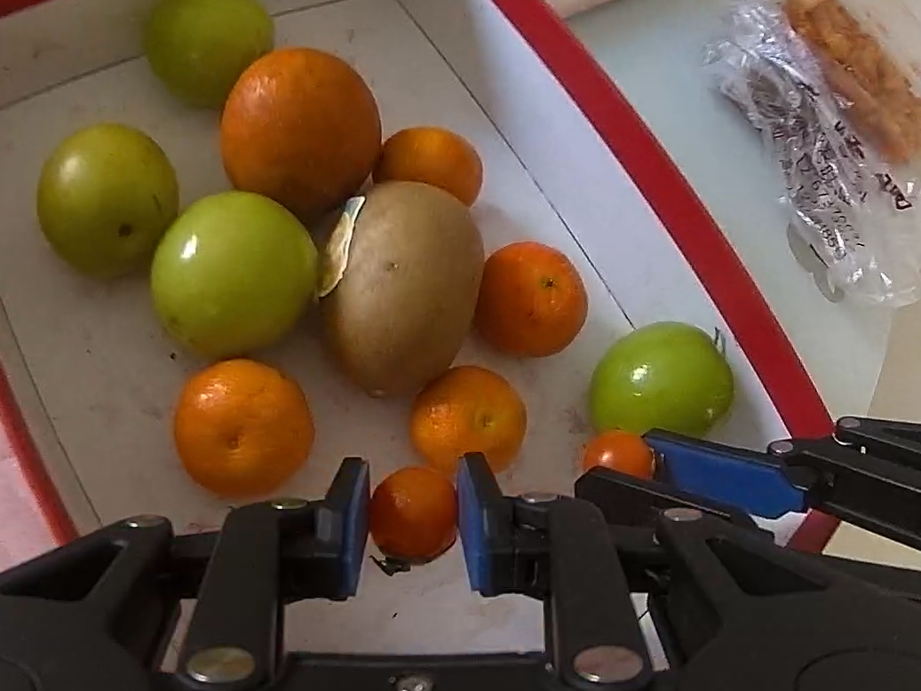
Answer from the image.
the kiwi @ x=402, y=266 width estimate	47 millimetres.
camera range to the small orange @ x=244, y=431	174 millimetres.
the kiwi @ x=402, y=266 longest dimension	67 millimetres.
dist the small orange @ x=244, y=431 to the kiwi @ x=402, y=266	65 millimetres.
